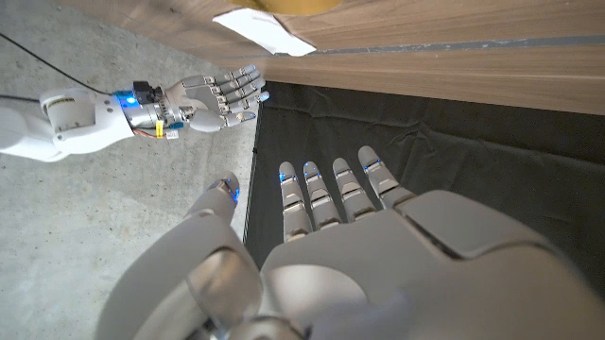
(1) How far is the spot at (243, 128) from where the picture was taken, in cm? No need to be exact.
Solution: Roughly 113 centimeters
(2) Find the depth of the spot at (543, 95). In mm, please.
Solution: Roughly 330 millimeters
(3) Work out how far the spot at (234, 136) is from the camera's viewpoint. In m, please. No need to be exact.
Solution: Roughly 1.11 meters
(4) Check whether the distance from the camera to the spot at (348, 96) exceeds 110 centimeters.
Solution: No
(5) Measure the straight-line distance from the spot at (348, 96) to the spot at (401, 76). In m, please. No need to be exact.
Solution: Roughly 0.26 meters
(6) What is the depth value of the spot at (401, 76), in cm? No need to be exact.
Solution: Roughly 42 centimeters
